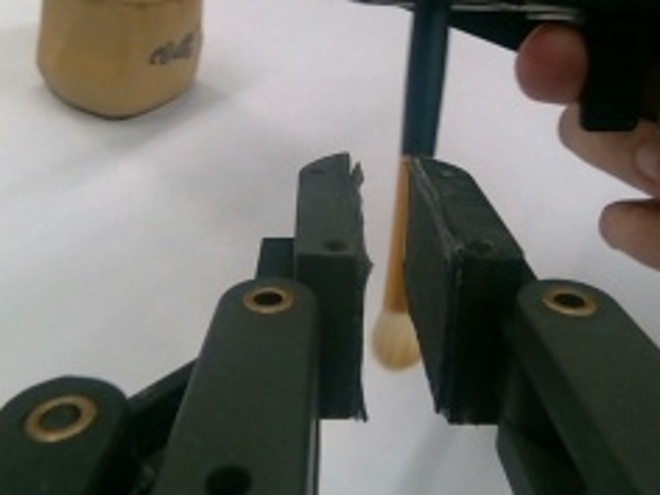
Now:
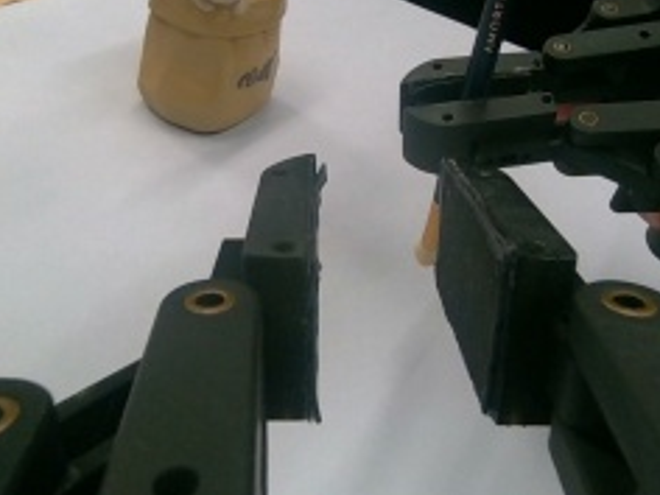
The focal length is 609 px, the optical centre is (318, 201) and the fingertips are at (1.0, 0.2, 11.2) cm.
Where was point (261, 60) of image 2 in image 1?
[178, 33]
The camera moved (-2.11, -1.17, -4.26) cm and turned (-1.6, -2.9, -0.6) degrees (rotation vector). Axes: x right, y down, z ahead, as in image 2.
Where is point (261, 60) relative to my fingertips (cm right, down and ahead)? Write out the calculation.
In image 1: (178, 33)
Lens distortion: small
Without the rotation = (178, 33) rotated by (1.6, 2.9, 0.6) degrees = (211, 15)
Disparity in x = 211 - 261 = -50 px
Pixels from centre = 211 - 318 = -107 px
Depth = (focal length * move right - pixels from centre * move ahead) / disparity = (609 * (-2.11) - (-107) * (-4.26)) / (-50) = (-1284.99 - 455.82) / (-50) = -1740.81 / (-50) = 34.8 cm
Right of the camera = (x - centre x) * depth / focal length = (261 - 318) * 34.8 / 609 = -3.3 cm
Down from the camera = (y - centre y) * depth / focal length = (60 - 201) * 34.8 / 609 = -8.1 cm
Offset = (right, down, depth) - fingertips = (-3.3, -8.1, 34.8) - (1.0, 0.2, 11.2) = (-4.3, -8.3, 23.6) cm
Between the fingers? no
